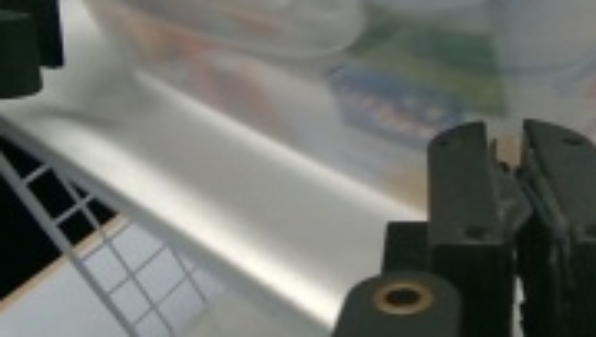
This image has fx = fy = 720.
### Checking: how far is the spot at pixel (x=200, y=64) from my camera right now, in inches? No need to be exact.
7 in.

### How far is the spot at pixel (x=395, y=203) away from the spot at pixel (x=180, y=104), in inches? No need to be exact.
4 in.

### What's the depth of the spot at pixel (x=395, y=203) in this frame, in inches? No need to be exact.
6 in.

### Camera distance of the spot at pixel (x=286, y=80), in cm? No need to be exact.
15 cm.

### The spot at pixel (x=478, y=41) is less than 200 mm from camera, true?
Yes.

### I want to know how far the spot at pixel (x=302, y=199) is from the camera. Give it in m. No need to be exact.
0.16 m.

